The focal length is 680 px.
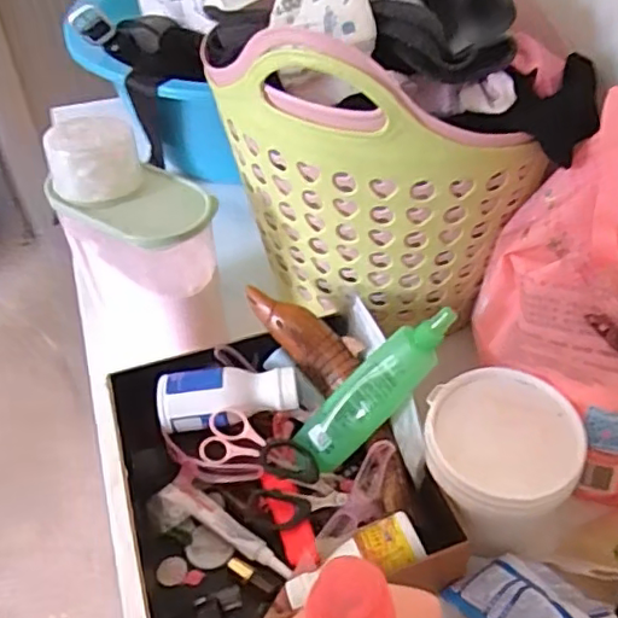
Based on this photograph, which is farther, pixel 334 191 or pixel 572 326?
pixel 334 191

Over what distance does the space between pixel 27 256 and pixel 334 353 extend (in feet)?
5.101

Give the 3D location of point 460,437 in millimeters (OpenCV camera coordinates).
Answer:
(128, 107, 561)

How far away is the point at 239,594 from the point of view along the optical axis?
584 mm

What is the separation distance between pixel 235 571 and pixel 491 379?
10.83 inches

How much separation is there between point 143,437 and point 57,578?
89.9 centimetres

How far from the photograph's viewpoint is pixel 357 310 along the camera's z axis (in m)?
0.668

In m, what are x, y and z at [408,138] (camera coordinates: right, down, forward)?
(0.080, -0.135, 0.525)

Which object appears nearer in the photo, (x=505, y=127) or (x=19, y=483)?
(x=505, y=127)

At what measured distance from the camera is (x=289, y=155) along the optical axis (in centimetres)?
59.2

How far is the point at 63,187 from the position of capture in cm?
64.7

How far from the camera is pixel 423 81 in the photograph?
1.853 ft

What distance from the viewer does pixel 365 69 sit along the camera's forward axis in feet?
1.598

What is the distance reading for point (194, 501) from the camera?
627 mm

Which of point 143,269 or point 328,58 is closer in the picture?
point 328,58

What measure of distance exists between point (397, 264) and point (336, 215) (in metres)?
0.080

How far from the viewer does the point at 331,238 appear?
0.649 meters

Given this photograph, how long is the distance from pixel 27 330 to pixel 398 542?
152.1 cm

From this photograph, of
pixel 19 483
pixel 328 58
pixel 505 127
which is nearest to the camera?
pixel 328 58

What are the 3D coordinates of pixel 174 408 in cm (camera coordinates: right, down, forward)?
(-11.8, 8.9, 63.4)

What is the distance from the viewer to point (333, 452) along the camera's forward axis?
620 millimetres

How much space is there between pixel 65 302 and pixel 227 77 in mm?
1402

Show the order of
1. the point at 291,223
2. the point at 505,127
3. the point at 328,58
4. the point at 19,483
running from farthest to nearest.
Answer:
the point at 19,483, the point at 291,223, the point at 505,127, the point at 328,58
